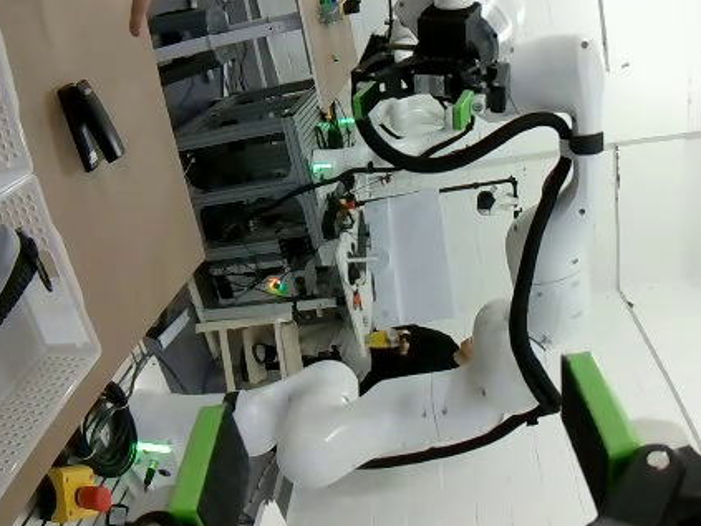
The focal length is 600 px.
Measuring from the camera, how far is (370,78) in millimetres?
591

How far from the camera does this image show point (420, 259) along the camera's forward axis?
254.0 cm

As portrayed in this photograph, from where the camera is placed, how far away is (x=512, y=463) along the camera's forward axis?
3.156m

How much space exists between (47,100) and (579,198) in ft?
2.183

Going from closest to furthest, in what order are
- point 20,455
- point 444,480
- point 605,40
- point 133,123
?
point 20,455
point 133,123
point 444,480
point 605,40

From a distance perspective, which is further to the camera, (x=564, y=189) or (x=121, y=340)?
(x=121, y=340)

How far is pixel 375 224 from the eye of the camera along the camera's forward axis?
8.835 feet

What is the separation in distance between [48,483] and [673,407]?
11.143ft

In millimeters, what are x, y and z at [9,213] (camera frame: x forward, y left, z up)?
(558, 356, 46)

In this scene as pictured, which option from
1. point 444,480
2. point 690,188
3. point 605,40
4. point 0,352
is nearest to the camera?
point 0,352

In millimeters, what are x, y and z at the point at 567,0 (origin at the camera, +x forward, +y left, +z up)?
(3443, -1390, 1675)

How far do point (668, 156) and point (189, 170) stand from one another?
3.225 metres

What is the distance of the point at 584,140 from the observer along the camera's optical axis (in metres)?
0.658

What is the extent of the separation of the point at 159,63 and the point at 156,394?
1772 millimetres

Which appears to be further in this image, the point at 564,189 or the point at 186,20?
the point at 186,20

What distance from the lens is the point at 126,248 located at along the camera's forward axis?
84.2cm

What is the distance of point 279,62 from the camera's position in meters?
4.028

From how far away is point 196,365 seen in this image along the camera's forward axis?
2848mm

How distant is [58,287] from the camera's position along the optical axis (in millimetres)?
596

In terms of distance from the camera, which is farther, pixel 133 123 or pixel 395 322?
pixel 395 322

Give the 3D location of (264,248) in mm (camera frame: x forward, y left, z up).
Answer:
(2835, 409, 68)

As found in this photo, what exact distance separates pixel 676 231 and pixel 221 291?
3299mm

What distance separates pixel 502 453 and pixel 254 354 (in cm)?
149.7
